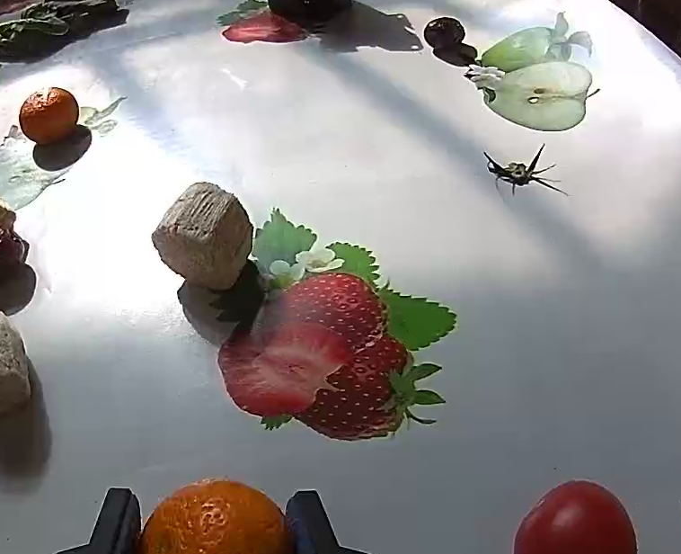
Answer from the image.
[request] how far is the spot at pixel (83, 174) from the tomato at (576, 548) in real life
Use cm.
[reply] ~24.4 centimeters
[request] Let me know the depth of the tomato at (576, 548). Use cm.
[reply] Roughly 10.0 centimeters from the viewpoint.
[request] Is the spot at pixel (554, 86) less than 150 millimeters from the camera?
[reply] Nope
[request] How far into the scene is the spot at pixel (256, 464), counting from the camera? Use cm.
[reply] Depth: 14.2 centimeters.
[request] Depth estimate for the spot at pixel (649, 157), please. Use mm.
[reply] 206 millimeters, roughly.
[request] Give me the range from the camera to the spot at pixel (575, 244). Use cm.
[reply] It's 19.3 centimeters away.
